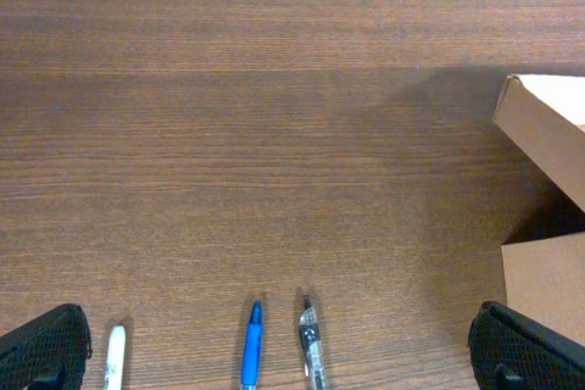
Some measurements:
If only the left half of the picture were blacked out, would the white marker at (112, 377) be mostly blacked out too?
=> yes
Sweeping the gripper from the image's left edge toward its right edge, which object does it meet first, the white marker at (112, 377) or the blue pen at (251, 358)?
=> the white marker
